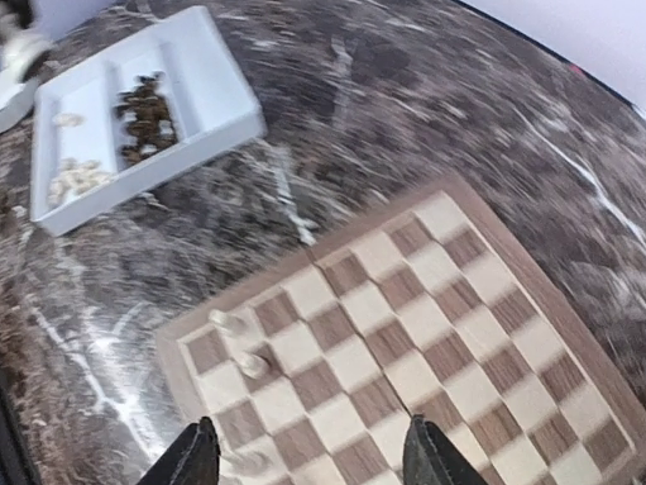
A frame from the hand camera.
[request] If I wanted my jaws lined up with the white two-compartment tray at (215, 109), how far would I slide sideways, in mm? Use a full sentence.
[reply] Measured sideways from the fingers, the position of the white two-compartment tray at (215, 109) is 108 millimetres to the left.
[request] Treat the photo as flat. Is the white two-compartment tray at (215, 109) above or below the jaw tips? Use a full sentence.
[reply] In the photo, the white two-compartment tray at (215, 109) is above the jaw tips.
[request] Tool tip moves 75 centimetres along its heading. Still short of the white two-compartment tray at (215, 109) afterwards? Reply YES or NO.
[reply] NO.
